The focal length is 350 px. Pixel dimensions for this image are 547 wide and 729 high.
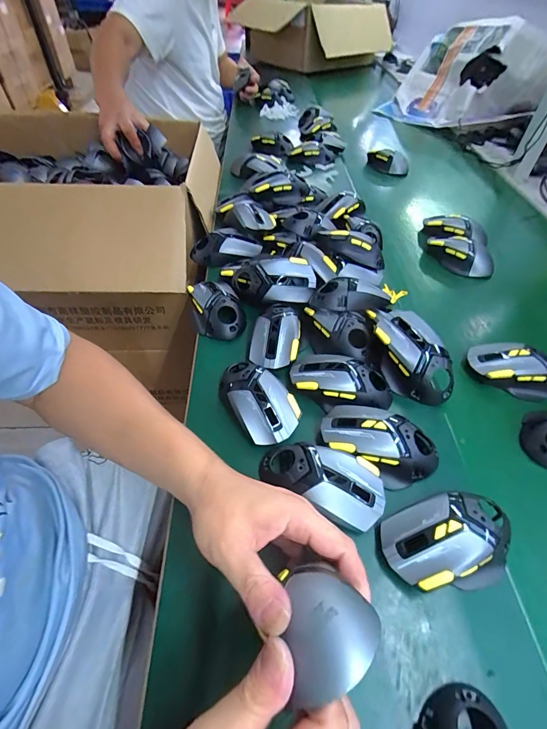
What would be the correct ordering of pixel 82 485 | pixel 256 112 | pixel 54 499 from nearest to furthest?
pixel 54 499 < pixel 82 485 < pixel 256 112

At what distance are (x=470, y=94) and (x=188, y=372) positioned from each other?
1.25m

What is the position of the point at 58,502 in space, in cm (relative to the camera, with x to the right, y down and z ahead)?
(-24.8, 16.0, 40.1)

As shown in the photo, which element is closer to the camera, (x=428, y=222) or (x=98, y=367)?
(x=98, y=367)

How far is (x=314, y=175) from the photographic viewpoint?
842 millimetres

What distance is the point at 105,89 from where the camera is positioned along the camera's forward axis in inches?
29.16

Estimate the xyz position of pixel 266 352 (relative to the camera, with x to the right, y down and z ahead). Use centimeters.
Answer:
(-0.8, -1.4, 43.9)

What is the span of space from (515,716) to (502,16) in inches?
63.27

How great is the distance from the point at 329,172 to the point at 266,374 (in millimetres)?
632

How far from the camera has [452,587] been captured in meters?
0.29

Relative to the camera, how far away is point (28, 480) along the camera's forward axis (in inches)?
15.06

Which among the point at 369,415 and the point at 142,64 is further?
the point at 142,64

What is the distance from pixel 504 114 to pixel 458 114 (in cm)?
12.7

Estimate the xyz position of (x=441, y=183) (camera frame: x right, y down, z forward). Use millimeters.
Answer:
(424, -457, 895)

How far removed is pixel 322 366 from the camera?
0.41m

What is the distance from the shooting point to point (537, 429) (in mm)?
389

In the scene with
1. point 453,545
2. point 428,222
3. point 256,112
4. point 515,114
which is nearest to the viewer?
point 453,545

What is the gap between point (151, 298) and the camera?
0.77 meters

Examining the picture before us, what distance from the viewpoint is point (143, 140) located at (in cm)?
72.8

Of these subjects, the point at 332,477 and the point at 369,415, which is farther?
the point at 369,415

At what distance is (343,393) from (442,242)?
39.7 centimetres

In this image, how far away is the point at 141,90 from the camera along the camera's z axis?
109.9 centimetres

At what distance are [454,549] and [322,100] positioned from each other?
1.53m
